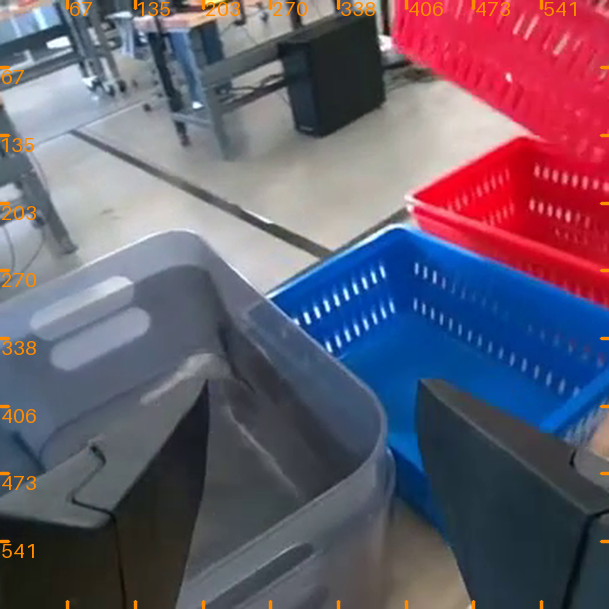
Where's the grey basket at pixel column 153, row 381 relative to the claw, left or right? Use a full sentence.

The grey basket at pixel column 153, row 381 lies to the gripper's left.

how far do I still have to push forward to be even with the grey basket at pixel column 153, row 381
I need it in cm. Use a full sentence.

Looking down the gripper's axis, the fingertips are behind the grey basket at pixel column 153, row 381 by 19.6 cm.

